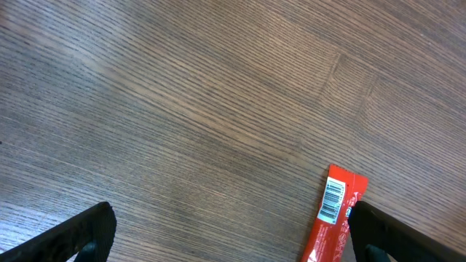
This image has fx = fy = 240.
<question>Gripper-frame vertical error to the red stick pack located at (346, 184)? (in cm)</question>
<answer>4.4 down</answer>
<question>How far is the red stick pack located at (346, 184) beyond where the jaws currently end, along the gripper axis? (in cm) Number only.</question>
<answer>7.5</answer>
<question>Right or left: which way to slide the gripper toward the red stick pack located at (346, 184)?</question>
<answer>right</answer>
